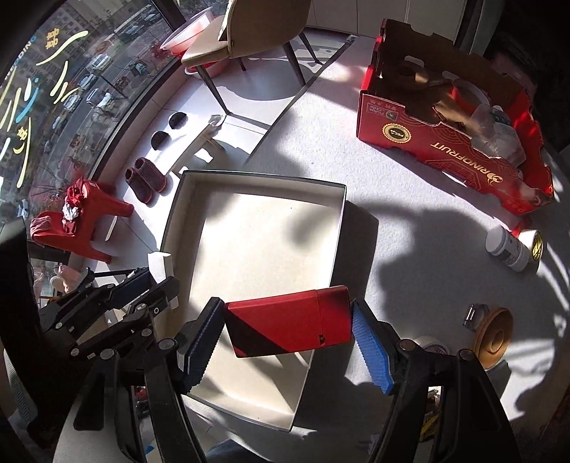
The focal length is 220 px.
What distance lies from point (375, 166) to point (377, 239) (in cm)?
9.1

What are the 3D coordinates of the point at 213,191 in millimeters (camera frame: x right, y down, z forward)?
(-96, -68, 272)

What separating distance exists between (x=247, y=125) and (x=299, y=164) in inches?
36.41

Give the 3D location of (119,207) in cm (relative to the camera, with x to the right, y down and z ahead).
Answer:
(-92.0, -19.8, 94.8)

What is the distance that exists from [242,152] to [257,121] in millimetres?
194

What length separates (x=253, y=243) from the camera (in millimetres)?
253

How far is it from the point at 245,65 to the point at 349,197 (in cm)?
148.8

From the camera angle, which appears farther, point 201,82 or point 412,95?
point 201,82

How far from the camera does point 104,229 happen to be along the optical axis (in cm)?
110.0

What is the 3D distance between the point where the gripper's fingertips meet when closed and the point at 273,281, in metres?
0.119

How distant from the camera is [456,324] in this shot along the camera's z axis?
0.651 ft

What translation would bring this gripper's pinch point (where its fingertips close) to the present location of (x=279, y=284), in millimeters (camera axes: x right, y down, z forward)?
(-10, 10, 116)

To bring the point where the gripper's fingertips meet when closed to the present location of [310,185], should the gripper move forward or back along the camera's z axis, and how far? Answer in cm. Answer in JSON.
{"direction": "forward", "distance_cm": 9.8}

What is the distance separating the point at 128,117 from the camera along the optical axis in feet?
3.218

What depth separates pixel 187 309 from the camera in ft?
0.856

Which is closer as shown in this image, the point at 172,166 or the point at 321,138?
the point at 321,138

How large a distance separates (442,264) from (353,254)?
0.370 feet

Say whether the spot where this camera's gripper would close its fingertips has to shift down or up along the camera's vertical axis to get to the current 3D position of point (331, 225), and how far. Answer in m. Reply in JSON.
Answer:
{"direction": "up", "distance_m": 0.056}

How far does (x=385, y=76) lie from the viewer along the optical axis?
250mm

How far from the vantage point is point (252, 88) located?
1051 millimetres

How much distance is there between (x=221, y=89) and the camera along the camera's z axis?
3.661 ft

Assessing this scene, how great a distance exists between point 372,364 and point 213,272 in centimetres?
22.1

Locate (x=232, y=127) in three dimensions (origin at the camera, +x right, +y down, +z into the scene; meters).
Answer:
(-0.284, -0.612, 1.023)

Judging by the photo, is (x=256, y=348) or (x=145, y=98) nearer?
(x=256, y=348)

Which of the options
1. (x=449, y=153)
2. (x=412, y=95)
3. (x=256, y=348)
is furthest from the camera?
(x=412, y=95)

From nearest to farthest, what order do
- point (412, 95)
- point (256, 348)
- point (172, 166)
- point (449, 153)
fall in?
point (256, 348)
point (449, 153)
point (412, 95)
point (172, 166)

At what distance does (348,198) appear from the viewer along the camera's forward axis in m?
0.247
